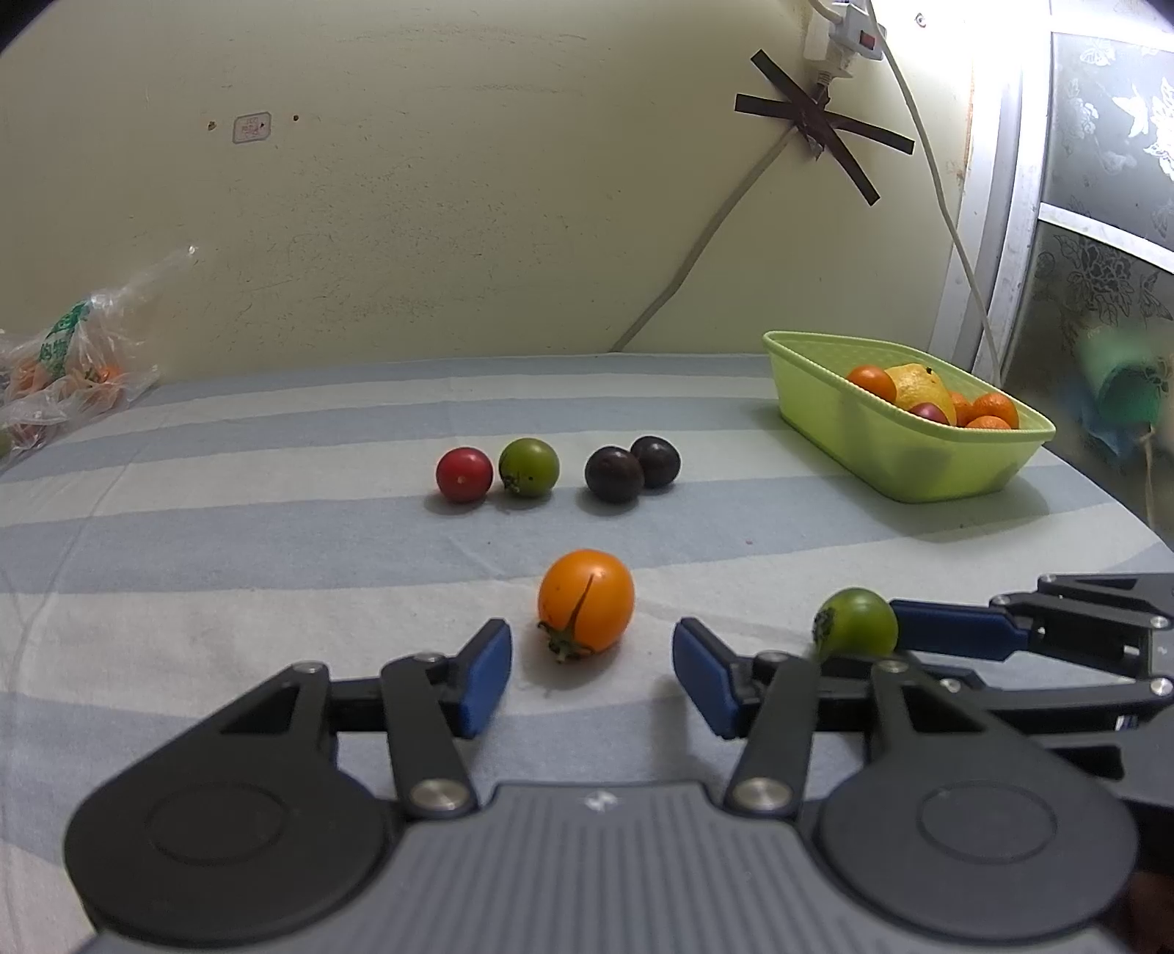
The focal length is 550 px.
If the red tomato seen at x=462, y=472 were picked up and set down at the light green basket seen at x=915, y=459, it would have traveled across the image to the right.
The red tomato seen at x=462, y=472 is placed, relative to the big yellow fruit seen at x=919, y=385, to the left in this shot.
Carrying the big yellow fruit seen at x=919, y=385 to the green fruit seen at x=527, y=465 means a horizontal move to the left in the frame.
the light green basket seen at x=915, y=459 is the destination; in depth from the camera, the untouched orange tomato seen at x=588, y=591 goes farther
